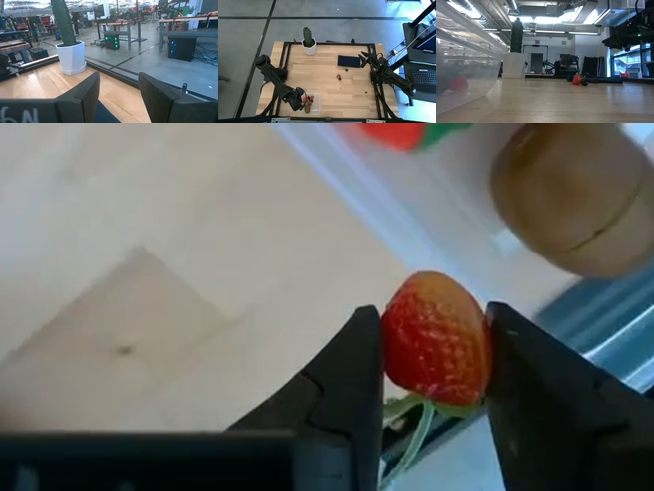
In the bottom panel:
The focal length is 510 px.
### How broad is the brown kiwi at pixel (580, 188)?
around 6.4 cm

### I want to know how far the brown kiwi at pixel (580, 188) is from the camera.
around 16.7 cm

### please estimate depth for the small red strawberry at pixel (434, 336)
around 9.0 cm

